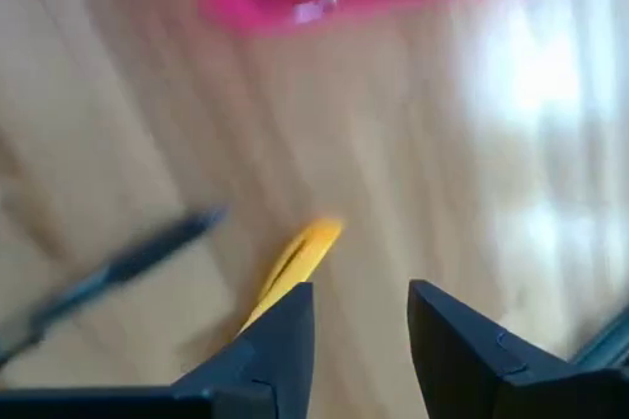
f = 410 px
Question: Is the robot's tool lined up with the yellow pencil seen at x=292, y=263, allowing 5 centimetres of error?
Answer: yes

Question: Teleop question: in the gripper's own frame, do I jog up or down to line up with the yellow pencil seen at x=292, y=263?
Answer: down

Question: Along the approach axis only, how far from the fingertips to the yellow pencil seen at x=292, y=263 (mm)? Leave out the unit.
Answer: 79

